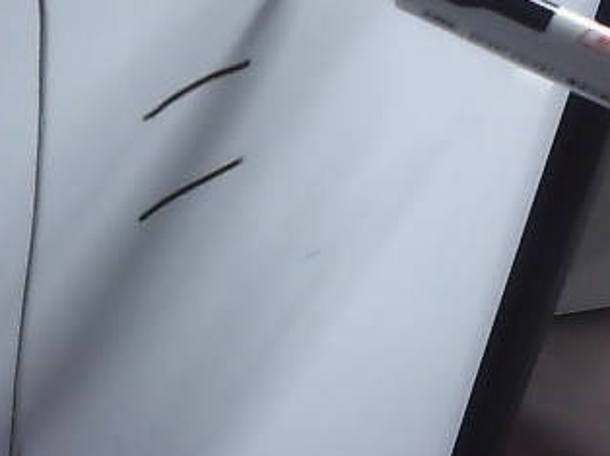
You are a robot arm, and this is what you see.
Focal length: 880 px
Query: how far away is the surface at 28,196 from the camera in this shot
Use mm. Return JSON.
Result: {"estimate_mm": 179}
Query: For this photo, is the surface at 136,33 or the surface at 523,278 closer to the camera? Return JSON.
Result: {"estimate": "surface at 136,33"}
Query: What's the extra depth of the surface at 333,354 beyond the surface at 65,229 in mm? Return JSON.
Result: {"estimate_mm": 141}
Query: depth from camera for the surface at 269,358
Use mm. Return JSON.
Result: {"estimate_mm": 294}
Query: The surface at 45,165: more than 430 mm from the lens or not? Return JSON.
Result: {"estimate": false}
